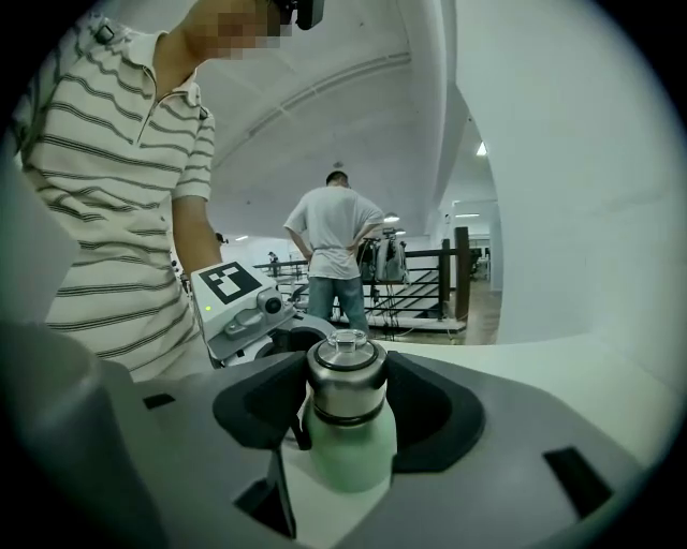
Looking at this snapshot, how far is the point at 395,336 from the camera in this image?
1955mm

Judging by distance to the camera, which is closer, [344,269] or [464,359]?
[464,359]

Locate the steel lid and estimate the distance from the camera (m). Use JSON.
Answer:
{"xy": [347, 371], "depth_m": 0.090}

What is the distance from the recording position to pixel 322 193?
46.24 inches

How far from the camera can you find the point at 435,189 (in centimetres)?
250.6

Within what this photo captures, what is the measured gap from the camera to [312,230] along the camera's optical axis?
118.1 centimetres

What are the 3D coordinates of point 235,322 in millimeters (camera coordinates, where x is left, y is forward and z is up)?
(90, 117, -40)

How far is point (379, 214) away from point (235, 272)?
1.144m

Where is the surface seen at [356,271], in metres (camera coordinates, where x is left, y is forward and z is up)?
(-0.097, 1.217, 0.014)

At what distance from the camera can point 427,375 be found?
0.070 metres

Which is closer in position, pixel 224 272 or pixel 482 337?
pixel 224 272

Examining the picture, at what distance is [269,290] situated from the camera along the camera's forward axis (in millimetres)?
145

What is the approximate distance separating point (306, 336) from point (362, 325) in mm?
1125

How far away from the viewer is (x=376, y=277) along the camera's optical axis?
4.873 ft

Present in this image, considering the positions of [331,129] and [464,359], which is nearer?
[464,359]

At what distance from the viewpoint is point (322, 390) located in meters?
0.091

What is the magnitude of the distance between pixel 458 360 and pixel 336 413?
0.279 meters

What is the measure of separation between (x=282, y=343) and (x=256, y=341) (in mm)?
29
